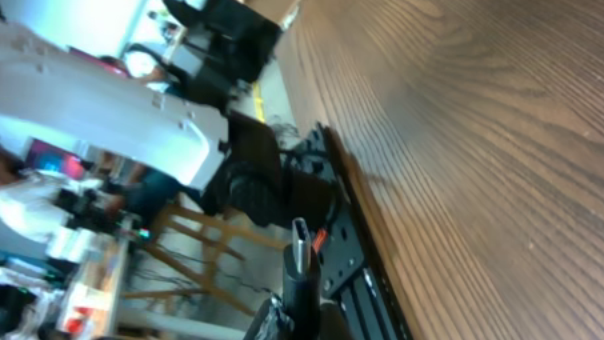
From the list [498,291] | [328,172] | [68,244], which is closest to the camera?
[498,291]

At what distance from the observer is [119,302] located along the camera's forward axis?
5.118 ft

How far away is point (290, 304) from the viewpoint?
8.5 centimetres

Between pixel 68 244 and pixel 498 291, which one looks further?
pixel 68 244

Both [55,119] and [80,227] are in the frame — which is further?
[80,227]

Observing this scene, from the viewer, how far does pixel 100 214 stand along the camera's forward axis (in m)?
2.146

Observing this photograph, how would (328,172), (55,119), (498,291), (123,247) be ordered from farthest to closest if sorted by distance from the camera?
(123,247) → (328,172) → (55,119) → (498,291)

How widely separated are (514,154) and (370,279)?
165 mm

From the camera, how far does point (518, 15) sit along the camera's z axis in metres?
0.376

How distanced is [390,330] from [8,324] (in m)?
1.063

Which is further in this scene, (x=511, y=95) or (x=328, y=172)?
(x=328, y=172)

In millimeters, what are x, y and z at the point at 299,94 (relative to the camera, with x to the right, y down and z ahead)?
(-4, -128, 728)

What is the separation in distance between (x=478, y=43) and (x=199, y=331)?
2.016 m

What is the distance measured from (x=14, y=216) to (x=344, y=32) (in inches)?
80.05

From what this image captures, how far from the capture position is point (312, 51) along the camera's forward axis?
74.5cm

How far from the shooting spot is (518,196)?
1.026ft

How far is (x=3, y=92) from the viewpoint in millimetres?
313

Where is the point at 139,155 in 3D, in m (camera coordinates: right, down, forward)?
(-0.138, -0.013, 0.371)

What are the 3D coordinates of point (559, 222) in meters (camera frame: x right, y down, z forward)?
(0.171, 0.034, 0.281)

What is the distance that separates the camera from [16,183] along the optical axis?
2.017 m

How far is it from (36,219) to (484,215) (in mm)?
2253

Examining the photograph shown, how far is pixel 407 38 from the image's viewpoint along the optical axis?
0.512m

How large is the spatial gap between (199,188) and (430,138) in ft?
0.733
